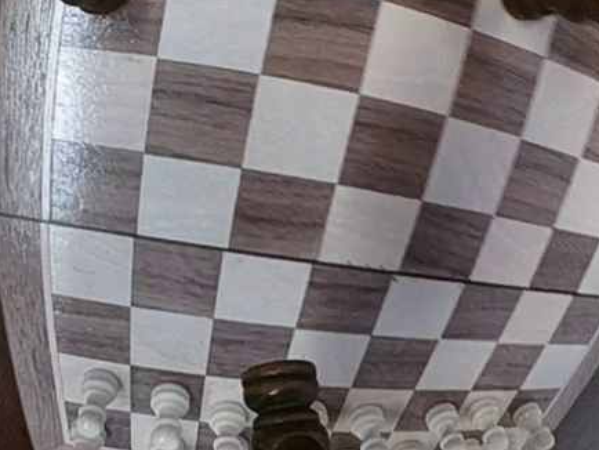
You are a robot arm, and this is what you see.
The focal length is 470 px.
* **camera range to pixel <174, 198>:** 14.4 centimeters
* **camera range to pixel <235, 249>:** 15.5 centimeters
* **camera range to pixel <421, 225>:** 15.9 centimeters
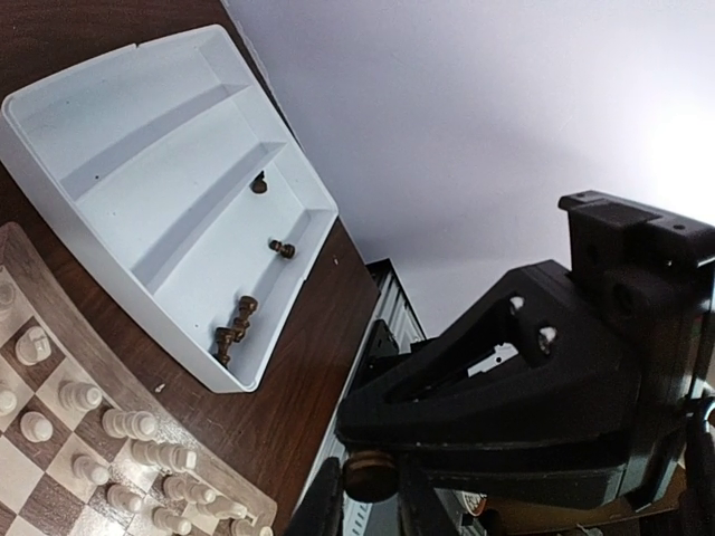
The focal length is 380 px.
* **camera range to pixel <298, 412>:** 36.5 centimeters
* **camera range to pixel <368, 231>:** 62.4 centimeters
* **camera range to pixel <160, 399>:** 23.5 centimeters
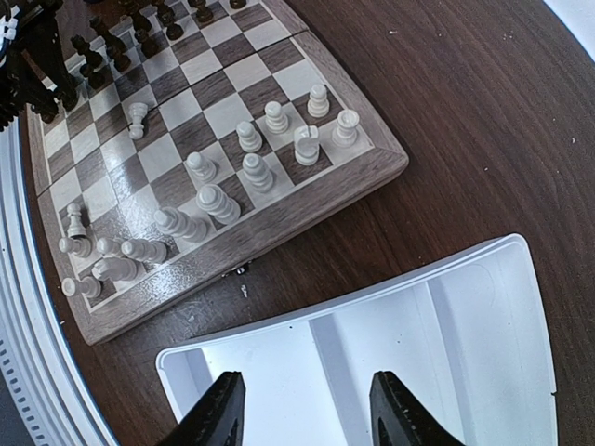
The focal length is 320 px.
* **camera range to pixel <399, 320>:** 21.6 centimeters
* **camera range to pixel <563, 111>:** 24.8 centimeters
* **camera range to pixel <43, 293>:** 22.8 centimeters
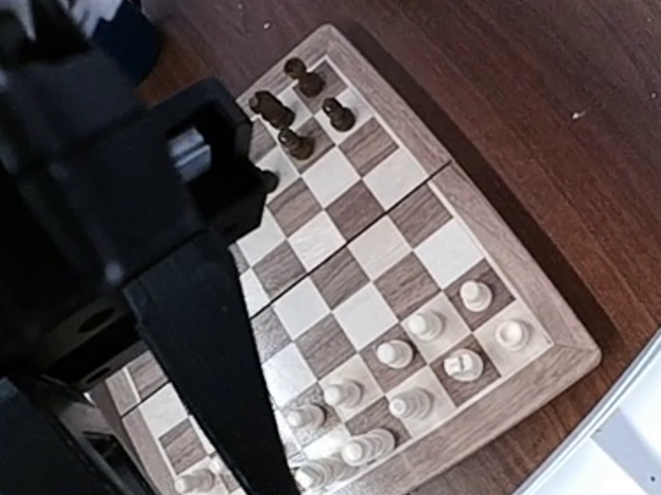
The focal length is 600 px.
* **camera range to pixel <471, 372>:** 31.7 centimeters
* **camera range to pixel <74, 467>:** 8.9 centimeters
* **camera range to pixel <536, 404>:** 30.4 centimeters
